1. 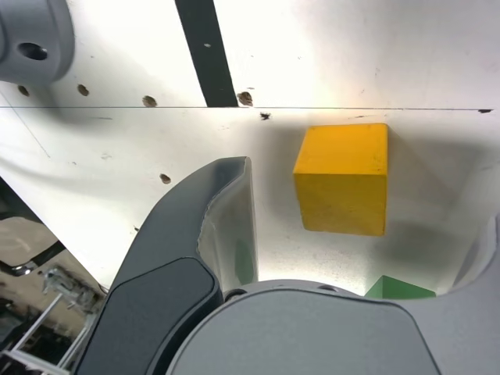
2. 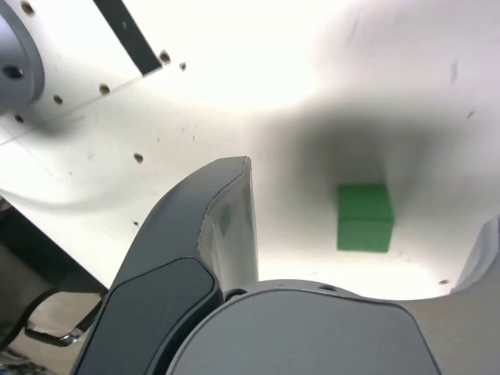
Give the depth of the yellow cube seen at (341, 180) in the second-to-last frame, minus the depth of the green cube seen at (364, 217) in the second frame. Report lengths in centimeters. -10.3
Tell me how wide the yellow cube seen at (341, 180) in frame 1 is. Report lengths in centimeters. 3.9
